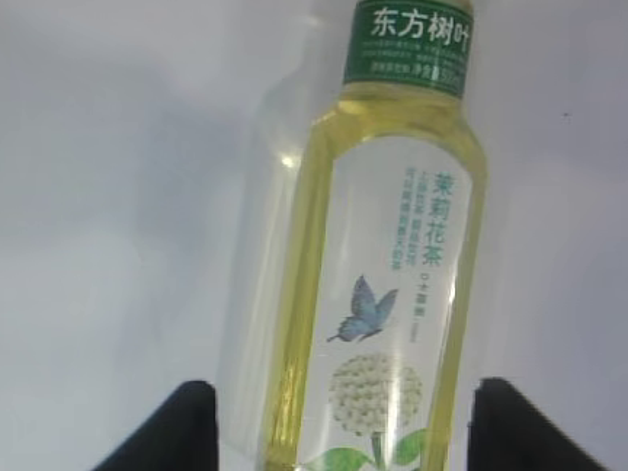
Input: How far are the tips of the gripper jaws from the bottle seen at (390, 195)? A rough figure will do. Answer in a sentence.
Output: That's about 10 cm.
